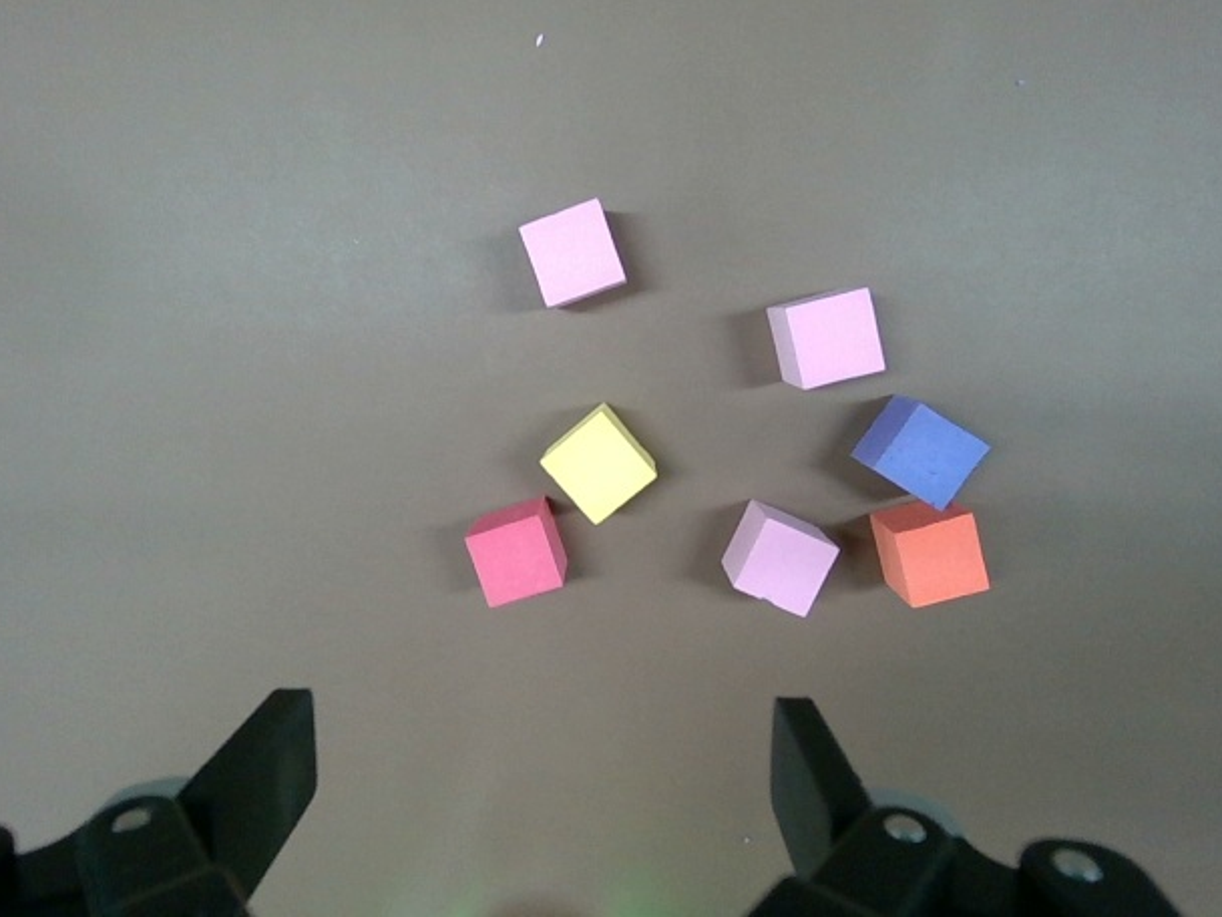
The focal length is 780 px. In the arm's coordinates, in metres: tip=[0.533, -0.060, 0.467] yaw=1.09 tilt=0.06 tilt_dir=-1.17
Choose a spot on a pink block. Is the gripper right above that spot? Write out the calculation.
Pink block: at (571, 244)
Where the gripper would land: (599, 453)
Error right in the image: about -0.016 m
Error up in the image: about 0.150 m
Image right, in the arm's axes = (cos(yaw), sin(yaw)) = (cos(1.09), sin(1.09)) = (0.462, 0.887)
Image up, in the arm's axes = (-sin(yaw), cos(yaw)) = (-0.887, 0.462)
Move = error right * image right + error up * image up = -0.016 * (0.462, 0.887) + 0.150 * (-0.887, 0.462) = (-0.140, 0.055) m
New position = tip + move = (0.533, -0.060) + (-0.140, 0.055) = (0.393, -0.005) m
Distance to move = sqrt((-0.140)^2 + 0.055^2) = 0.150 m
Lined up (within 0.02 m)? 0.150 >= 0.02, so no
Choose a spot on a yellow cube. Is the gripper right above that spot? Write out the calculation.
Yellow cube: at (597, 463)
Where the gripper would land: (599, 453)
Error right in the image: about -0.002 m
Error up in the image: about -0.007 m
Image right, in the arm's axes = (cos(yaw), sin(yaw)) = (cos(1.09), sin(1.09)) = (0.462, 0.887)
Image up, in the arm's axes = (-sin(yaw), cos(yaw)) = (-0.887, 0.462)
Move = error right * image right + error up * image up = -0.002 * (0.462, 0.887) + (-0.007) * (-0.887, 0.462) = (0.005, -0.005) m
New position = tip + move = (0.533, -0.060) + (0.005, -0.005) = (0.538, -0.065) m
Distance to move = sqrt(0.005^2 + (-0.005)^2) = 0.007 m
Lined up (within 0.02 m)? 0.007 < 0.02, so yes
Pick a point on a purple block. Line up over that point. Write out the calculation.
Purple block: at (780, 556)
Where the gripper would land: (599, 453)
Error right in the image: about 0.133 m
Error up in the image: about -0.080 m
Image right, in the arm's axes = (cos(yaw), sin(yaw)) = (cos(1.09), sin(1.09)) = (0.462, 0.887)
Image up, in the arm's axes = (-sin(yaw), cos(yaw)) = (-0.887, 0.462)
Move = error right * image right + error up * image up = 0.133 * (0.462, 0.887) + (-0.080) * (-0.887, 0.462) = (0.132, 0.081) m
New position = tip + move = (0.533, -0.060) + (0.132, 0.081) = (0.665, 0.021) m
Distance to move = sqrt(0.132^2 + 0.081^2) = 0.155 m
Lined up before moving (within 0.02 m)? 0.155 >= 0.02, so no
